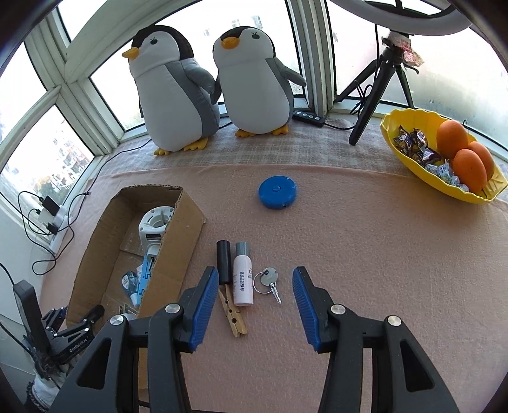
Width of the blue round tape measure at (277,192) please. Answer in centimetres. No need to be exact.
5 cm

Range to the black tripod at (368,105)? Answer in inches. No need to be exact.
9 in

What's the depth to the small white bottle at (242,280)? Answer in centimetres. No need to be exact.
19 cm

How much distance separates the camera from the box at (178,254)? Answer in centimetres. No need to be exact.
21 cm

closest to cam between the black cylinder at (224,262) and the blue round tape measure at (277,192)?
The black cylinder

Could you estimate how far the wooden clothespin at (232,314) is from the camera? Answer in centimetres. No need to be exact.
18 cm

